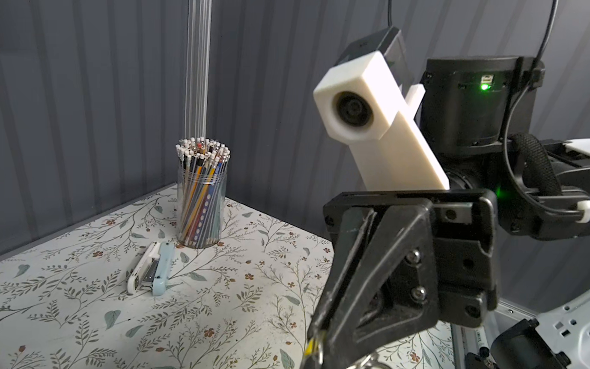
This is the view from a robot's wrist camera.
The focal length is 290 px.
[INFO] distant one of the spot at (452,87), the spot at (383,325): the spot at (452,87)
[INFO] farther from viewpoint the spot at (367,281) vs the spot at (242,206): the spot at (242,206)
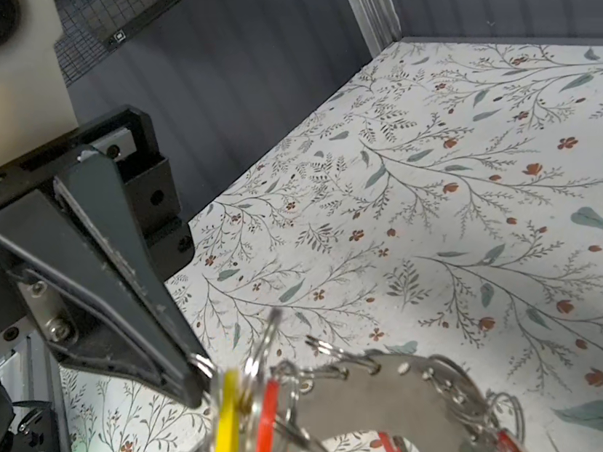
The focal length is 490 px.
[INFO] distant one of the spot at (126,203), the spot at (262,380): the spot at (126,203)
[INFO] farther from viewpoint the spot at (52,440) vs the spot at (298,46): the spot at (298,46)
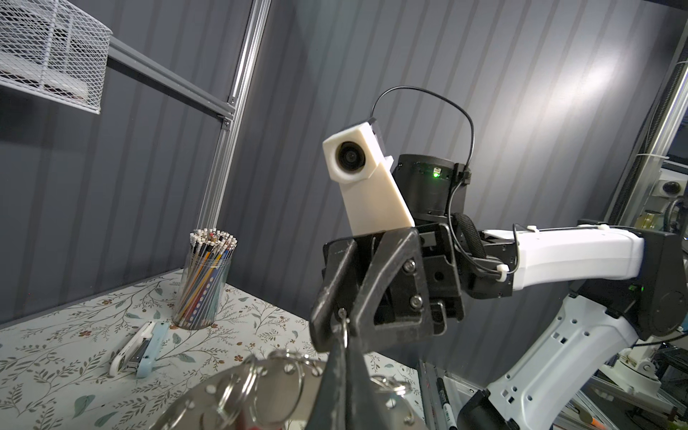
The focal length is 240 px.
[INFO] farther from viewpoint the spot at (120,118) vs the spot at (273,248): the spot at (273,248)
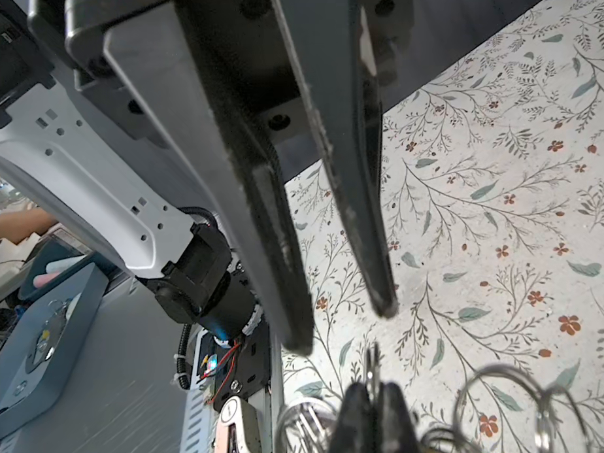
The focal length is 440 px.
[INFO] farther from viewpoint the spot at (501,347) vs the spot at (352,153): the spot at (501,347)
